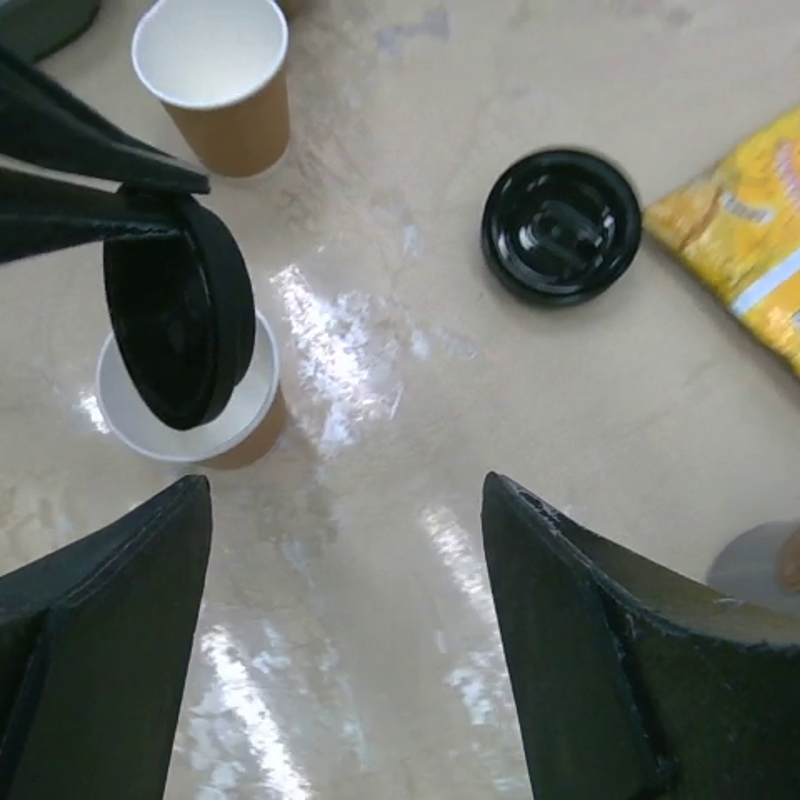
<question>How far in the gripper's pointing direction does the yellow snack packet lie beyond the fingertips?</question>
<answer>About 0.240 m, forward only.</answer>
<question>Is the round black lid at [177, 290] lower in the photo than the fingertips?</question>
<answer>Nope.</answer>
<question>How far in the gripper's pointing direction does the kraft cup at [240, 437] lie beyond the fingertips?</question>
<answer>About 0.117 m, forward only.</answer>
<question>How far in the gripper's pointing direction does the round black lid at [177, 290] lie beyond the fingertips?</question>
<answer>About 0.117 m, forward only.</answer>
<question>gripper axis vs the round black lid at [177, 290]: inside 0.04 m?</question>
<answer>nope</answer>
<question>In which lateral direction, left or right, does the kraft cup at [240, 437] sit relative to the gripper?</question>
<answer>Going by the photo, left.</answer>
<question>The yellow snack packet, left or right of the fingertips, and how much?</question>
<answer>Probably 0.246 m to the right.</answer>
